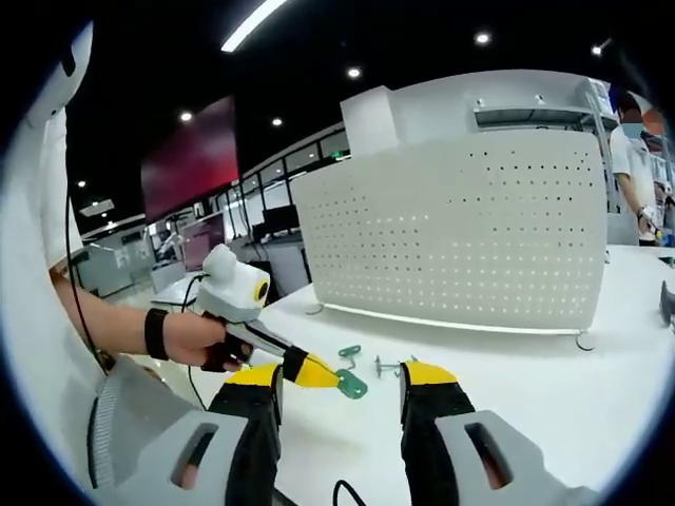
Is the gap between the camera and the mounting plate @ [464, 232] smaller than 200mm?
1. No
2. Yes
1. No
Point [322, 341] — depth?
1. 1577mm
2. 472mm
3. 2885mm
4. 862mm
2. 472mm
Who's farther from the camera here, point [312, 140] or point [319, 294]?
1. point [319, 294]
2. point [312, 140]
2. point [312, 140]
